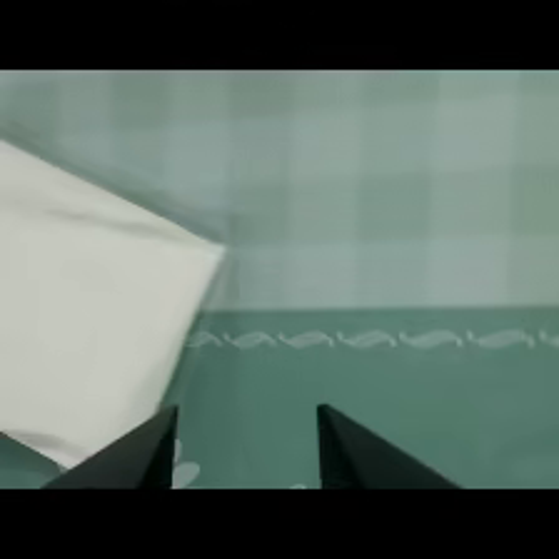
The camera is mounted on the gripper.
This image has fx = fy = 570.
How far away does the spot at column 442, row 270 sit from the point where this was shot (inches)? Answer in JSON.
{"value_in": 12.9}
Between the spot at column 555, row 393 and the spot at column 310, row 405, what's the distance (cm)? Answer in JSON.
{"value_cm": 13.8}
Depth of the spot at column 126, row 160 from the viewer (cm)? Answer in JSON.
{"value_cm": 38.6}
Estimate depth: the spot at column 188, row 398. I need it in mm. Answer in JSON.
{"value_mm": 392}
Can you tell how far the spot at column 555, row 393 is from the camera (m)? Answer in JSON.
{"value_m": 0.316}
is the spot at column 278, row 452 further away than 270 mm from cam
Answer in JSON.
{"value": true}
